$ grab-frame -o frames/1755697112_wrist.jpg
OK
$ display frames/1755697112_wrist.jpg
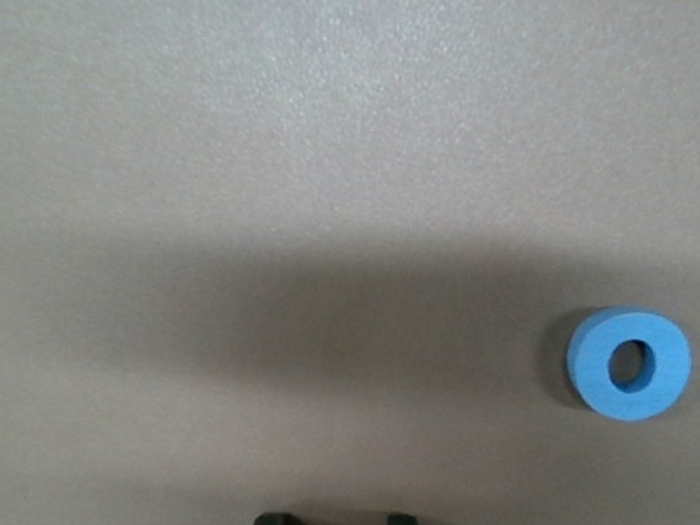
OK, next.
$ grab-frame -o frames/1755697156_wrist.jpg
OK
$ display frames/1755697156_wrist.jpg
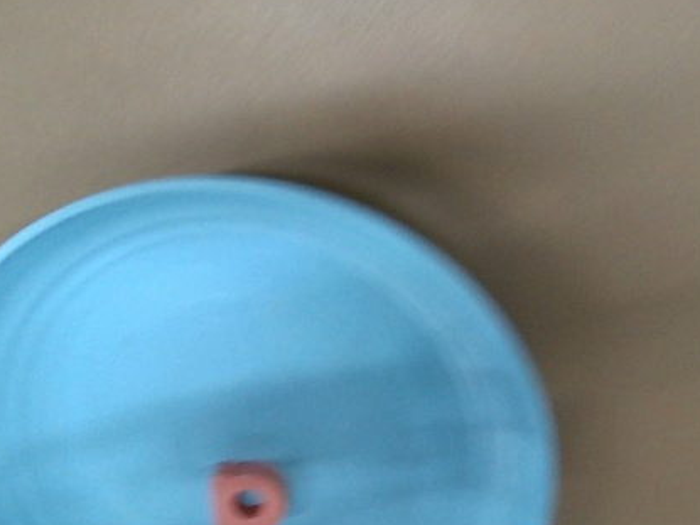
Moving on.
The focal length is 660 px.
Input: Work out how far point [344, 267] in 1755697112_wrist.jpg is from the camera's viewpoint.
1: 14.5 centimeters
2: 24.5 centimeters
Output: 1
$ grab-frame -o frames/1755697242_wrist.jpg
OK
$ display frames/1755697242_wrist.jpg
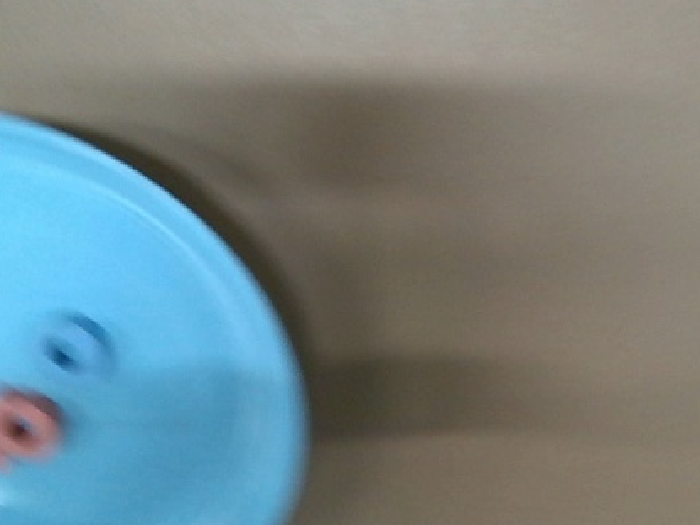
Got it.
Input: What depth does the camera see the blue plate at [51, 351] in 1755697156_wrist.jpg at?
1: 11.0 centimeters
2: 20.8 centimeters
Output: 2
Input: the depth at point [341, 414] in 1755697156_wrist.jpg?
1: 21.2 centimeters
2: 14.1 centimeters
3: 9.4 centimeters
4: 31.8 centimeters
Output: 1
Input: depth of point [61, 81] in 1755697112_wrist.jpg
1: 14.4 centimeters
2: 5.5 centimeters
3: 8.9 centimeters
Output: 1
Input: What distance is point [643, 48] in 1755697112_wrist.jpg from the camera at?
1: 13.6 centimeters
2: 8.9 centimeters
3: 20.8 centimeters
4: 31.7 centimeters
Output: 1
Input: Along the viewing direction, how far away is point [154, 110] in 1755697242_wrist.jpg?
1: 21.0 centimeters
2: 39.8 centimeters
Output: 1
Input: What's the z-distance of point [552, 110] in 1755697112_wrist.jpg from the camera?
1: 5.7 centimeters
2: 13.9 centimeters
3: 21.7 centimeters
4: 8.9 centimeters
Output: 2
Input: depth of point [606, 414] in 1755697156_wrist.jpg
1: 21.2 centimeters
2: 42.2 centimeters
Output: 1
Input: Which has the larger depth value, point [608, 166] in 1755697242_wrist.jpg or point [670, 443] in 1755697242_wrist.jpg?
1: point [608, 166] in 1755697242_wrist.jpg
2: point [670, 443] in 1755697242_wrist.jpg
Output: 2
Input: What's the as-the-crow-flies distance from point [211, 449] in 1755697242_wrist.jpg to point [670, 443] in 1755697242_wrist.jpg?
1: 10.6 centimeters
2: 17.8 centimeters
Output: 2
